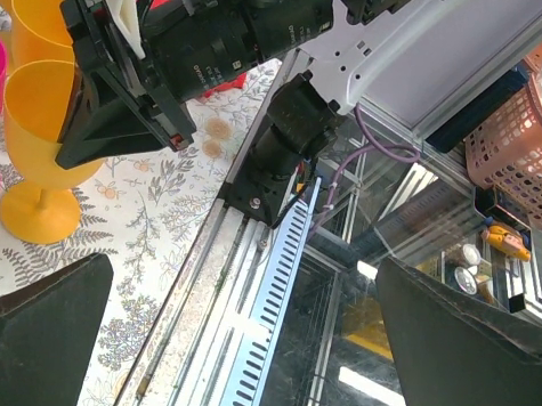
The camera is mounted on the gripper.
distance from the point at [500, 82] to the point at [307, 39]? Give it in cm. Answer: Somewhere around 63 centimeters.
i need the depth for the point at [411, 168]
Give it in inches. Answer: The camera is 32 inches from the point at [411, 168].
